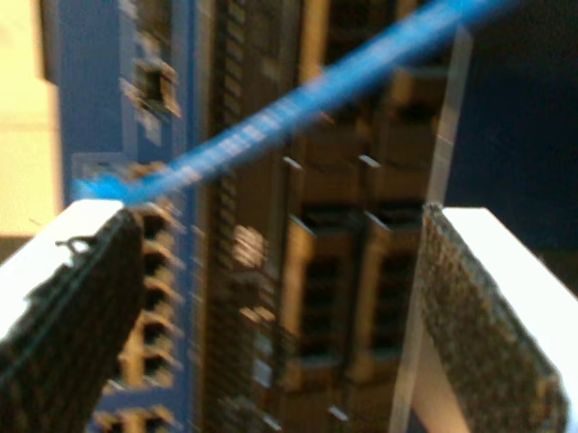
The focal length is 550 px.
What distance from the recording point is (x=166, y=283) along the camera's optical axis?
20.0 cm

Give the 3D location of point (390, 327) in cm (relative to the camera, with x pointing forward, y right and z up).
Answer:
(21.6, 3.7, -4.4)

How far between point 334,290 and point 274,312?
0.024 m

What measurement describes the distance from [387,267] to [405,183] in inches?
1.29

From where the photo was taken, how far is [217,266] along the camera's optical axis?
0.194 metres

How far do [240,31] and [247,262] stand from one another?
0.078 meters

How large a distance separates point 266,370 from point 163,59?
0.389ft

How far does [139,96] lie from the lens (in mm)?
175

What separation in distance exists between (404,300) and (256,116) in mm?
92

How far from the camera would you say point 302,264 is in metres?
0.198

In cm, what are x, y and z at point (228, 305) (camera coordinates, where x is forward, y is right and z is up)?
(20.0, -2.4, -3.3)

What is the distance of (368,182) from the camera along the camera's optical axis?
7.67 inches

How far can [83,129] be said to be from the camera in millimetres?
174

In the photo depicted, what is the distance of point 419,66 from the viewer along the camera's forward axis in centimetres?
18.2

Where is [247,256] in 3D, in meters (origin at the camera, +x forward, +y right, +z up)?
(0.194, -0.017, -0.015)

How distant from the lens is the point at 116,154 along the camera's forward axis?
179 mm

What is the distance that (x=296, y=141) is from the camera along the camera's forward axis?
18.4 cm

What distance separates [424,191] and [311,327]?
0.066 metres
